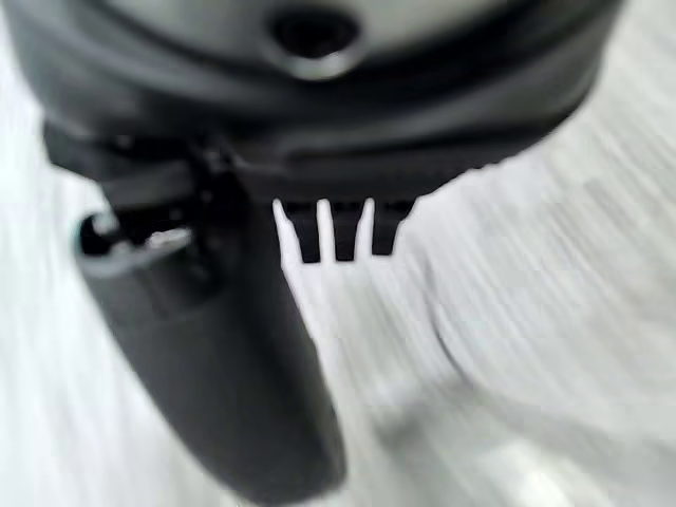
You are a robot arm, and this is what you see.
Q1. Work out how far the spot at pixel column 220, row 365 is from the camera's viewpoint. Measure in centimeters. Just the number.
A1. 8.6

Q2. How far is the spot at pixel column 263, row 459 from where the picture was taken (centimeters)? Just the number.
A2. 10.8

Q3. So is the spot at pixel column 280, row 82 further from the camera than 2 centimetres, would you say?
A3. Yes

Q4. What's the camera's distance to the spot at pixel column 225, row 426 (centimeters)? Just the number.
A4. 10.0

